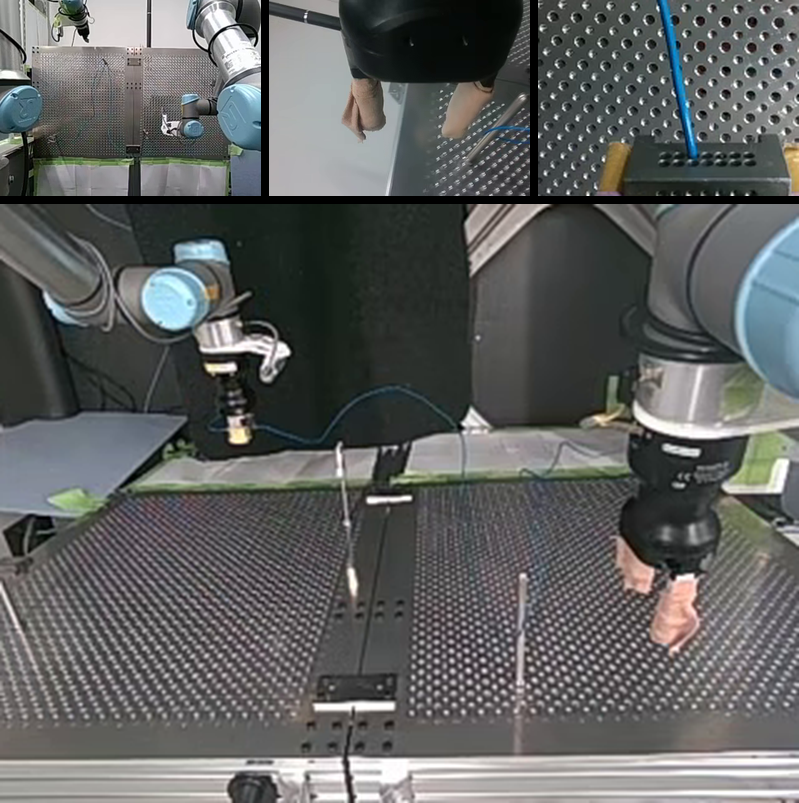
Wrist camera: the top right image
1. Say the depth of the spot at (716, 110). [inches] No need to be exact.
Approximately 15 inches
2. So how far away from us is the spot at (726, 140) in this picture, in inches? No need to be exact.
Approximately 15 inches
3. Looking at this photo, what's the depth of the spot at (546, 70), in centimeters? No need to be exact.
Approximately 40 centimeters
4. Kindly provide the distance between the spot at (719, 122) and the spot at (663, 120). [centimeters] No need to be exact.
Approximately 5 centimeters
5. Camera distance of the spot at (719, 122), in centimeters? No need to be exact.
Approximately 38 centimeters
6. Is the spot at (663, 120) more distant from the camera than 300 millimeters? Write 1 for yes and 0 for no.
1
